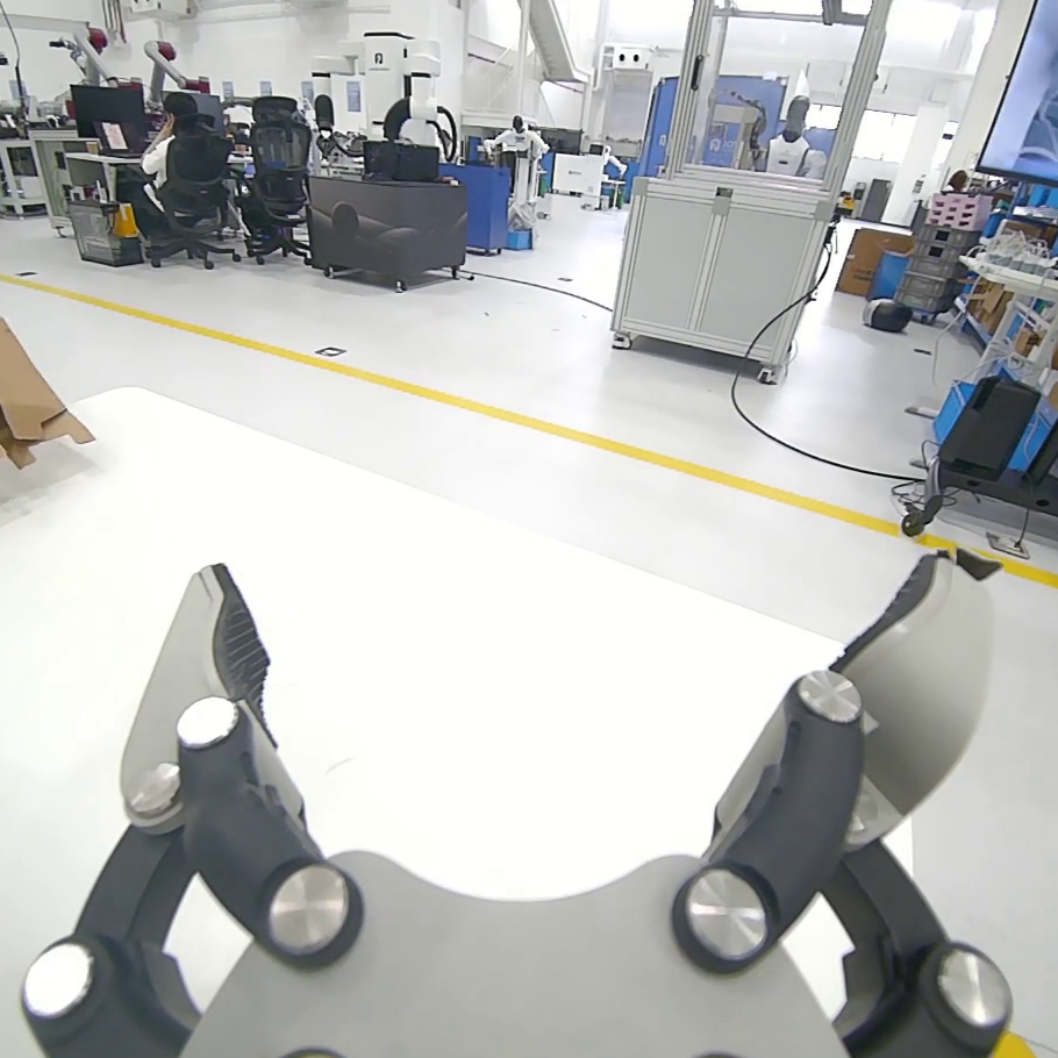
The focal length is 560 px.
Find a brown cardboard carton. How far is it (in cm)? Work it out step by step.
Pixel: (863, 256)
Edges: (864, 295), (885, 230)
Size in pixels = sqrt((885 - 864)^2 + (295 - 230)^2) = 68 px
True size: about 58.8 cm
Depth = focal length * true size / size in pixels = 560 * 58.8 / 68 = 484.2 cm
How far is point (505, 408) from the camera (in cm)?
230.8
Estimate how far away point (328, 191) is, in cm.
312.1
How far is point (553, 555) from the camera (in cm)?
55.8
